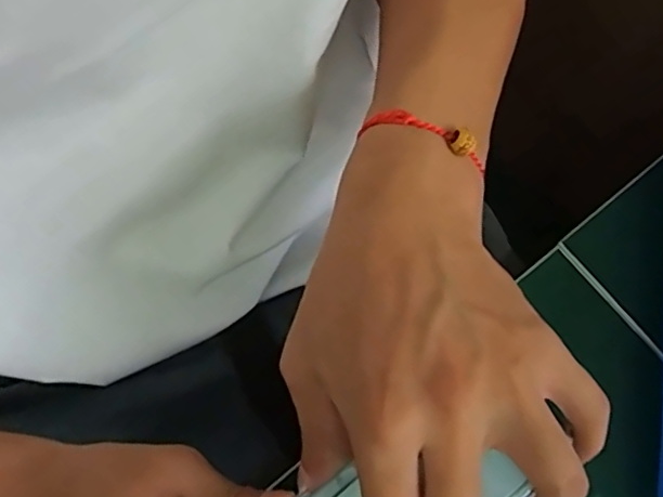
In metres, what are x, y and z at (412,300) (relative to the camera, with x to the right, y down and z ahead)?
(0.025, 0.016, 0.190)

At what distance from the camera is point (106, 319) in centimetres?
28.7

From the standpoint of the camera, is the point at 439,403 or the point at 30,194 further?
the point at 30,194

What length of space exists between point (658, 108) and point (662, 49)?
64 millimetres

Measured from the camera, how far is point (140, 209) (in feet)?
0.884

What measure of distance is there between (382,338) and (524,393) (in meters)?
0.047

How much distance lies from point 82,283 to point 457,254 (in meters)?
0.163

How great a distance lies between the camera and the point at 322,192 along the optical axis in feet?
0.970

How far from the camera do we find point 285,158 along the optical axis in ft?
0.902

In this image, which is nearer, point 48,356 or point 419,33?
point 419,33

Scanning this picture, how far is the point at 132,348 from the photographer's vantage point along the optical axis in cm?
29.8

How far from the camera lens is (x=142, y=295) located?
0.938 feet

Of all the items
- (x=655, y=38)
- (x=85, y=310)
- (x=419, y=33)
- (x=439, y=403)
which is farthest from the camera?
(x=655, y=38)

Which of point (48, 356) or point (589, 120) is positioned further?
point (589, 120)

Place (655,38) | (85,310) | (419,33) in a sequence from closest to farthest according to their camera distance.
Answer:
(419,33), (85,310), (655,38)

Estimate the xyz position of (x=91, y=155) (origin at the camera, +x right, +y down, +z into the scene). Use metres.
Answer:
(-0.090, -0.036, 0.250)

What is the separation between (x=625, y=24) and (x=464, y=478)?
541 mm

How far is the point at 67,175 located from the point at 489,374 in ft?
0.572

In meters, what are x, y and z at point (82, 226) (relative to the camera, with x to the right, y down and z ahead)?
(-0.099, -0.009, 0.264)

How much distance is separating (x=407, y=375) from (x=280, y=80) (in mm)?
134

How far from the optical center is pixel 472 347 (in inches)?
7.31

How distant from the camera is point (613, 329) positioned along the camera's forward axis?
10.24 inches

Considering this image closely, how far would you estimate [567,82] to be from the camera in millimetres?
674
